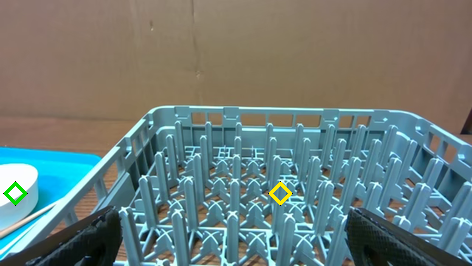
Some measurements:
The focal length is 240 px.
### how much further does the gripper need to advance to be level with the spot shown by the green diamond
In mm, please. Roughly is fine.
175

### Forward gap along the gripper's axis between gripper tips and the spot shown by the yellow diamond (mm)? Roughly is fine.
145

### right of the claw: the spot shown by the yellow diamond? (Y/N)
Y

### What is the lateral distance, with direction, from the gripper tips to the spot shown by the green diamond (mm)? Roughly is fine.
left by 286

